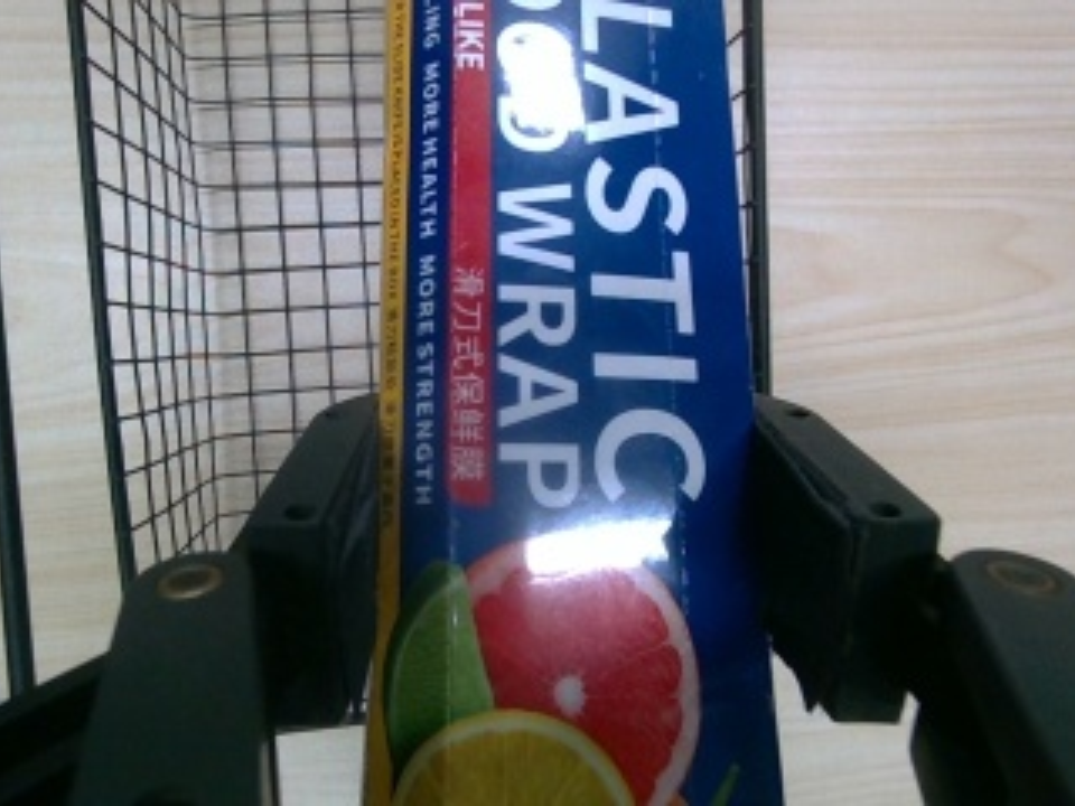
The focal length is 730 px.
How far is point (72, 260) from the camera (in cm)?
22.3
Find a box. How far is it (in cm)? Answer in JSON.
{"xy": [572, 683], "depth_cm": 7.6}
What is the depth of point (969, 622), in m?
0.062
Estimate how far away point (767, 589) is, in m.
0.084
